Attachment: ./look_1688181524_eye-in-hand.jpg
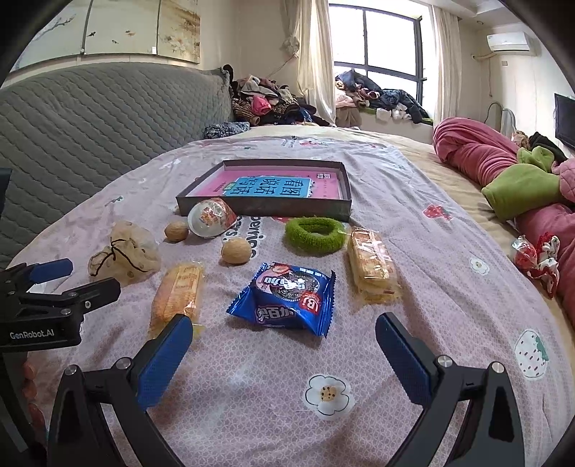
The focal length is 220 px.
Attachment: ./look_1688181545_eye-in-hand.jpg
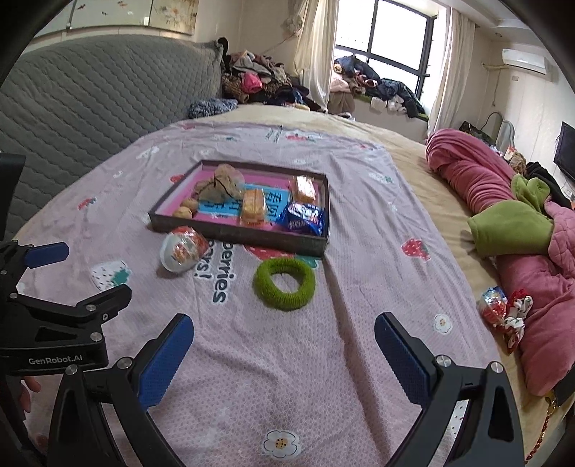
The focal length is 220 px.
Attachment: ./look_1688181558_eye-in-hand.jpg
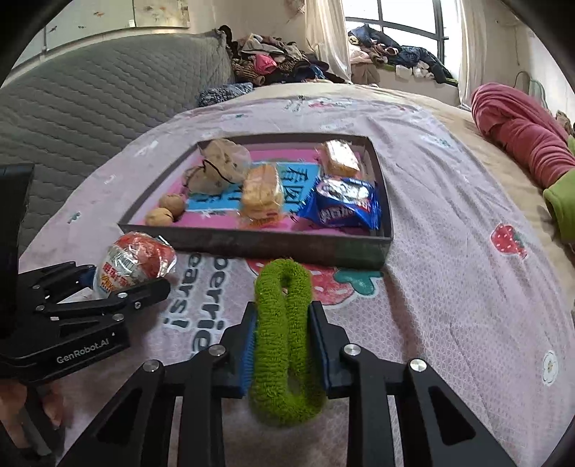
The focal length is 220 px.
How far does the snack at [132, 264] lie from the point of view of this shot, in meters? 0.134 metres
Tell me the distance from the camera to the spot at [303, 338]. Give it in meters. 0.098 metres
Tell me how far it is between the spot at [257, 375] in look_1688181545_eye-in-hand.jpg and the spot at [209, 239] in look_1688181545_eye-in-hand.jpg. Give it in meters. 0.223 metres
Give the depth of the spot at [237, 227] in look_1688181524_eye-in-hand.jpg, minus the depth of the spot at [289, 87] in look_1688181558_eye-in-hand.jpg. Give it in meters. -0.741 metres
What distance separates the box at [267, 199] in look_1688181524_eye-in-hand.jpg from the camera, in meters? 0.332 metres
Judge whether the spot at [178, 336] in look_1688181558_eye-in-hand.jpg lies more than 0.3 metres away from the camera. nope
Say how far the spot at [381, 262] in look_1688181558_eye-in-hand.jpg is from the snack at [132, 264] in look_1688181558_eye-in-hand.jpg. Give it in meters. 0.195 metres
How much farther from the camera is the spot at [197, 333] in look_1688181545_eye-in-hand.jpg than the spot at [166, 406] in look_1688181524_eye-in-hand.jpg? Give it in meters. 0.104 metres
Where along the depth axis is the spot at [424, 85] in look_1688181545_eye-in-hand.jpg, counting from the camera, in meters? 2.127 metres
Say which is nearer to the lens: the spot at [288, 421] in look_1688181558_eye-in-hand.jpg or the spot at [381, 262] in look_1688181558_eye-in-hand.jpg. the spot at [288, 421] in look_1688181558_eye-in-hand.jpg
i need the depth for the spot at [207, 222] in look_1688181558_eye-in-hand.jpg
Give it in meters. 0.235 metres
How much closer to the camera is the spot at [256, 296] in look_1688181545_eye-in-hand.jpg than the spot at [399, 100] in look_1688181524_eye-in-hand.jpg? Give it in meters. 1.825 metres
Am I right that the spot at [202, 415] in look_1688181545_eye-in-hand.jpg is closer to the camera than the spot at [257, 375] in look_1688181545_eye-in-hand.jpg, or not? yep
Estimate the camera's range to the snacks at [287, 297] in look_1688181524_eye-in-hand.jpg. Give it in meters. 0.165 metres
